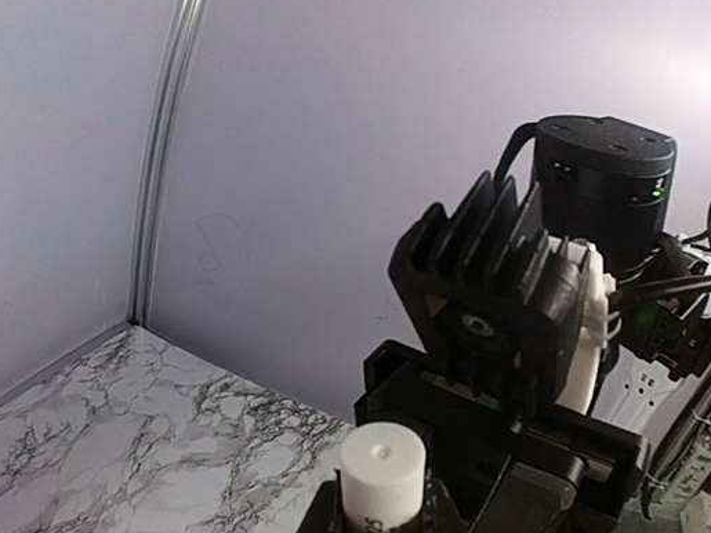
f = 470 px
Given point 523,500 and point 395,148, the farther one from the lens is point 395,148.
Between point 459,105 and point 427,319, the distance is 57.3cm.
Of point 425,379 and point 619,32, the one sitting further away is point 619,32.
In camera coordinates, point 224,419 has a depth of 65.9cm.
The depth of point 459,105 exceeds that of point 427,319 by 50.8cm.
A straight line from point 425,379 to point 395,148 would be 53.9cm long.
